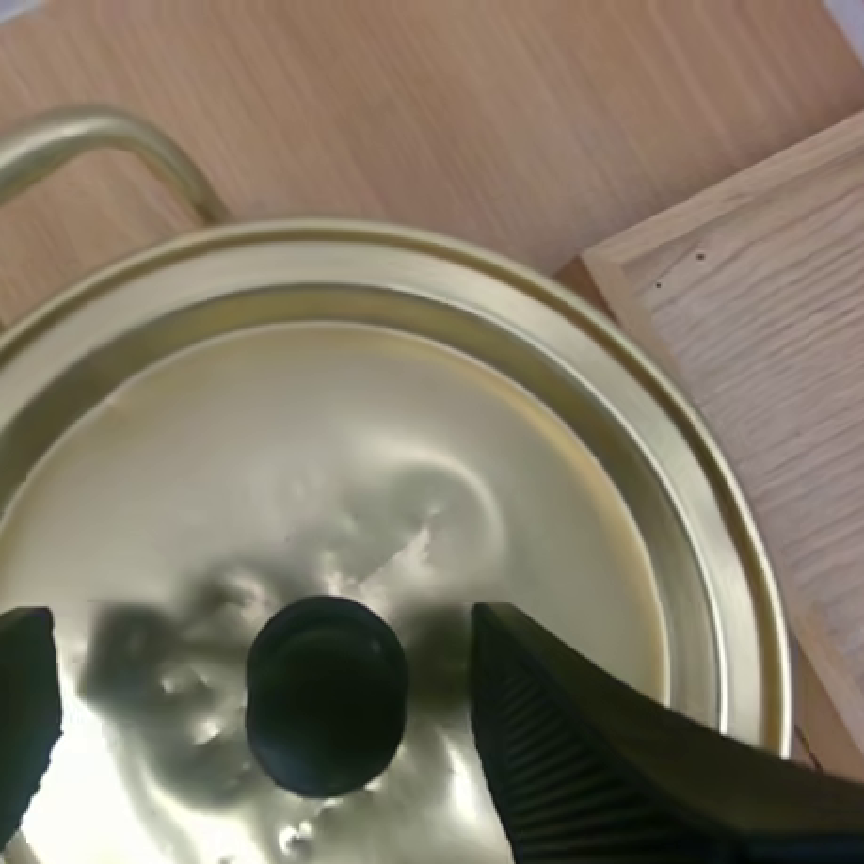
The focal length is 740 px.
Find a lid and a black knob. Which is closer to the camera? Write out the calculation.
Lid: pixel (347, 452), depth ~ 13.8 cm
Black knob: pixel (326, 693), depth ~ 10.5 cm
Comparison: 10.5 < 13.8
Closer to the camera: black knob
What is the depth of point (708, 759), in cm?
6.6
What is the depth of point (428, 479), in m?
0.137
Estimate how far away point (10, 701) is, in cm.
10.1
